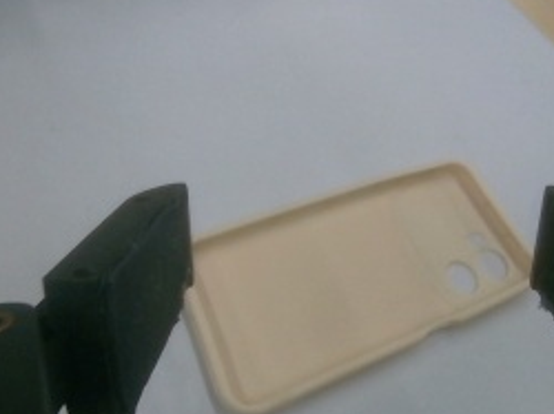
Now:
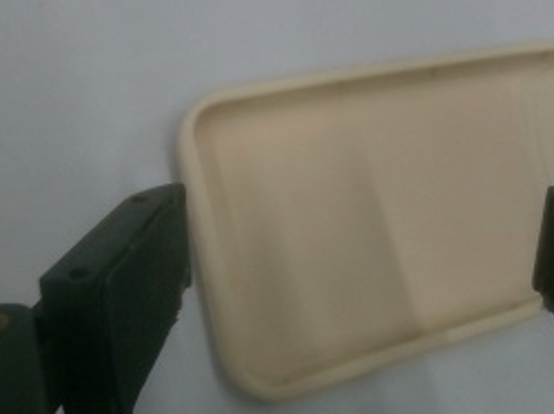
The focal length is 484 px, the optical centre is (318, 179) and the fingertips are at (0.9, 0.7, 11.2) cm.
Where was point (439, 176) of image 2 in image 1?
[349, 260]
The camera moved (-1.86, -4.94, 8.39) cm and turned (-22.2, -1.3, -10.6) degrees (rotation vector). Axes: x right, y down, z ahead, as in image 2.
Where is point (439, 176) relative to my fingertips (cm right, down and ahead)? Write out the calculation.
In image 1: (349, 260)
Lens distortion: small
Corrected for the turn = (349, 260) rotated by (22.2, 1.3, 10.6) degrees = (362, 76)
Parallax in y = 76 - 176 = -100 px
Pixels from centre = 76 - 179 = -103 px
Depth = (focal length * move down - pixels from centre * move ahead) / parallax = (484 * (-4.94) - (-103) * 8.39) / (-100) = (-2390.96 - (-864.17)) / (-100) = -1526.79 / (-100) = 15.3 cm
Right of the camera = (x - centre x) * depth / focal length = (439 - 318) * 15.3 / 484 = 3.8 cm
Down from the camera = (y - centre y) * depth / focal length = (176 - 179) * 15.3 / 484 = -0.1 cm
From the fingertips = (right, down, depth) - fingertips = (3.8, -0.1, 15.3) - (0.9, 0.7, 11.2) = (2.9, -0.8, 4.1) cm
Is that point where the fingertips would close? no
